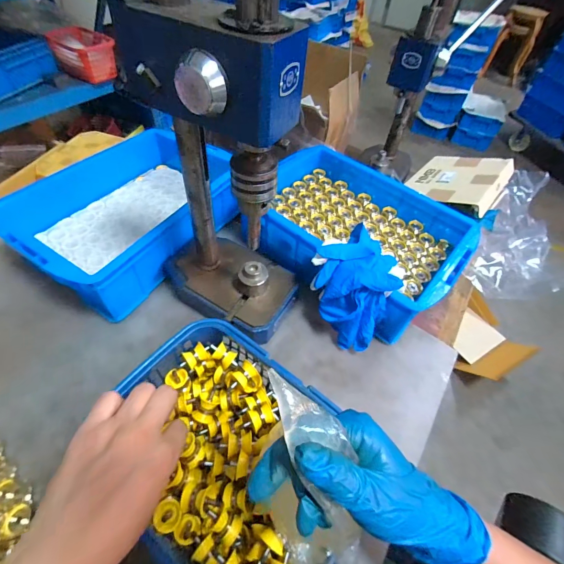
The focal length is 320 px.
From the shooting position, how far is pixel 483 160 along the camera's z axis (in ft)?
2.308

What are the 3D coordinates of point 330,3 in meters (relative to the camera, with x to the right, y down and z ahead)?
(0.341, -1.973, 2.091)

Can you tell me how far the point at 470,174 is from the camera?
671 mm

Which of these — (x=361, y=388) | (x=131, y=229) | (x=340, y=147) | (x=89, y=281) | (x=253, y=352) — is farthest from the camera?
(x=340, y=147)

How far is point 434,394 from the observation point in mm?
464

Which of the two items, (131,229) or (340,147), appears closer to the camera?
(131,229)

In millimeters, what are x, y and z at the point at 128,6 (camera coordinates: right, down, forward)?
(-120, -216, 231)

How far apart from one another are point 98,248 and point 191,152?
28.4cm

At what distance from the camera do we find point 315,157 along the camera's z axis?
0.624m

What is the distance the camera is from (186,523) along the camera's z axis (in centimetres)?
32.3

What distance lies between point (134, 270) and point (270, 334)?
8.41 inches

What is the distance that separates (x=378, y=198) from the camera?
605mm

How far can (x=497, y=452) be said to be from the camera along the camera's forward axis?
3.054 ft

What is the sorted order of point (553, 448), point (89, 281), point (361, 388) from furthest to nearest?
1. point (553, 448)
2. point (361, 388)
3. point (89, 281)

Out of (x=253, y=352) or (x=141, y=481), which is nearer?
(x=141, y=481)

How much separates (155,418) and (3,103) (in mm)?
1148

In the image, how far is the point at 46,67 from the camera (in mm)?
967

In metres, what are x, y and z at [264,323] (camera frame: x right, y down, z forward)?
(-0.025, 0.056, 0.455)

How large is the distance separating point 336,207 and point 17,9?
1.433m

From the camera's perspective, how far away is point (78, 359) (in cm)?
45.8

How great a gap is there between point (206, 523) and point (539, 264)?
0.724 m

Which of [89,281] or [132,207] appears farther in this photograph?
[132,207]

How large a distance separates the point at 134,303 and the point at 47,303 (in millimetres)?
135
